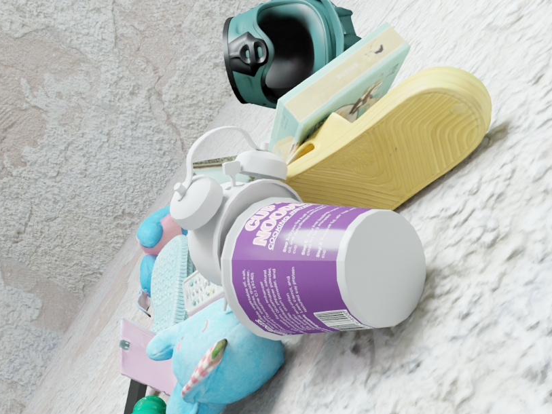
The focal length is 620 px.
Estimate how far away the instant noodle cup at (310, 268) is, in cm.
48.4
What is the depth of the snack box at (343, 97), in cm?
67.7
